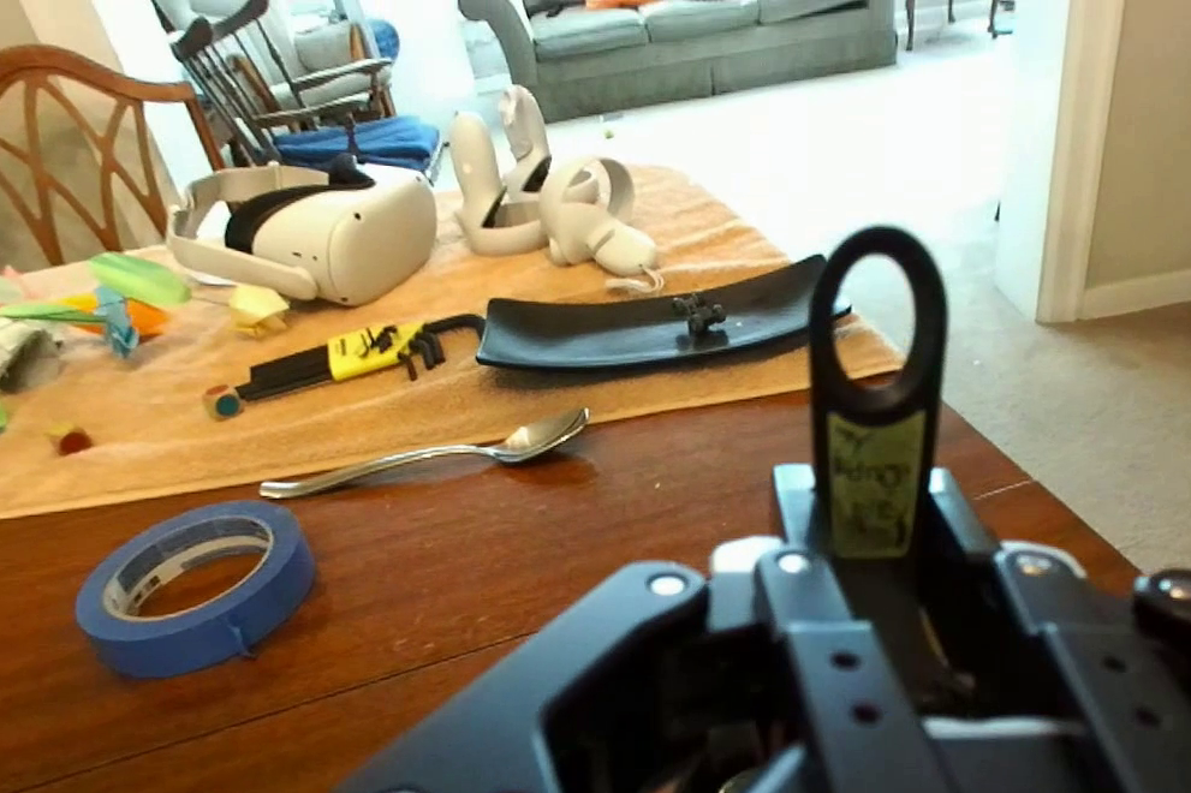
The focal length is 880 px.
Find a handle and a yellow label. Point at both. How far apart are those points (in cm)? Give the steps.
Handle: pixel (278, 488), depth ~ 54.0 cm
Yellow label: pixel (876, 452), depth ~ 15.0 cm
Difference across the image ~ 28.9 cm
Depth difference = 54.0 - 15.0 = 39.0 cm
Distance = sqrt(difference across the image**2 + depth difference**2) = sqrt(28.9**2 + 39.0**2) = 48.5 cm
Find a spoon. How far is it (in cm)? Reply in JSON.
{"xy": [545, 434], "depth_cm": 54.0}
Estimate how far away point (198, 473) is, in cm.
56.4
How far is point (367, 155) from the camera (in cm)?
267.1
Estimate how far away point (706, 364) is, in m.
0.615
